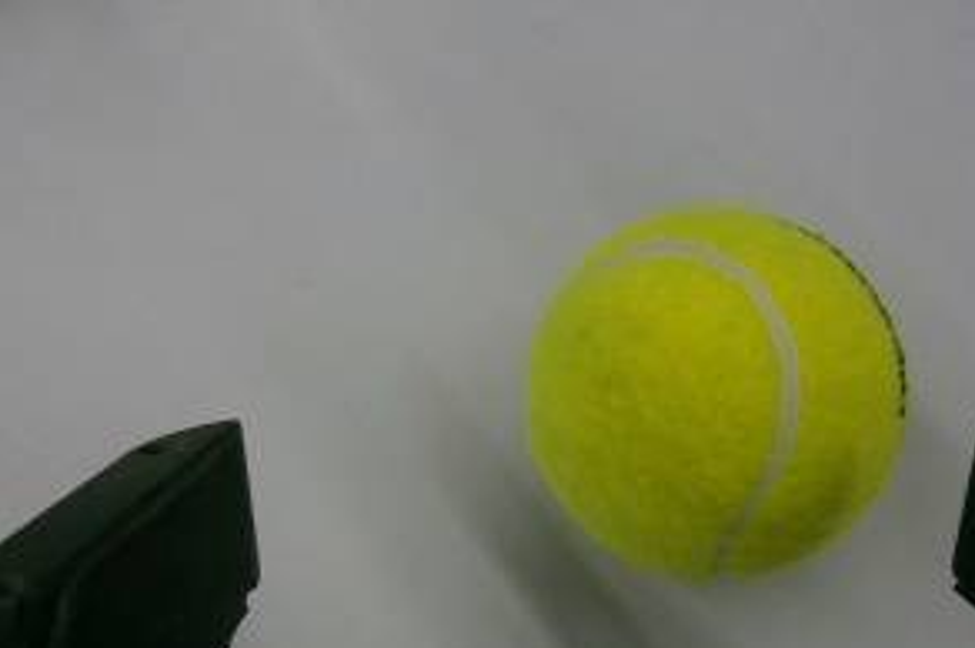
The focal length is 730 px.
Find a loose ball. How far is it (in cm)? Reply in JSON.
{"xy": [719, 392], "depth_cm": 10.3}
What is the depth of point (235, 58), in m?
0.198
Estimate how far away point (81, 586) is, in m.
0.058
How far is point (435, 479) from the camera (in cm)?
16.3
